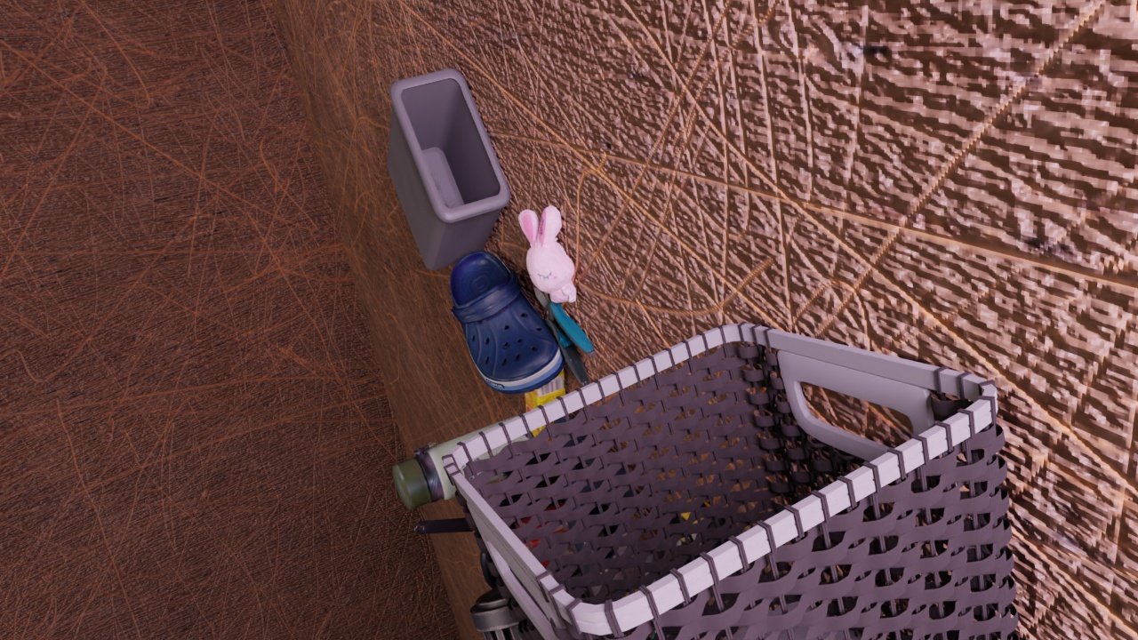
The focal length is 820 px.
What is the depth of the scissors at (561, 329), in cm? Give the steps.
Edge pixels: (537, 288), (580, 384)
Physical size across the line of sight ≈ 12.3 cm
Size in pixels = √((580 − 537)² + (384 − 288)²) = 105 px
Depth = focal length × physical size ÷ size in pixels = 820 × 12.3 ÷ 105 = 96.1 cm
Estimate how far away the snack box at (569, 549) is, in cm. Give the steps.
Edge pixels: (552, 499), (589, 639)
Physical size across the line of sight ≈ 19.7 cm
Size in pixels = √((589 − 552)² + (639 − 499)²) = 145 px
Depth = focal length × physical size ÷ size in pixels = 820 × 19.7 ÷ 145 = 111.4 cm
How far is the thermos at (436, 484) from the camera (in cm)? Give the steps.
Edge pixels: (404, 505), (499, 424)
Physical size across the line of sight ≈ 17.5 cm
Size in pixels = √((499 − 404)² + (505 − 424)²) = 125 px
Depth = focal length × physical size ÷ size in pixels = 820 × 17.5 ÷ 125 = 114.8 cm
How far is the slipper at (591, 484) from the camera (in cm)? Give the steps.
Edge pixels: (601, 405), (583, 577)
Physical size across the line of sight ≈ 20.3 cm
Size in pixels = √((601 − 583)² + (577 − 405)²) = 173 px
Depth = focal length × physical size ÷ size in pixels = 820 × 20.3 ÷ 173 = 96.2 cm
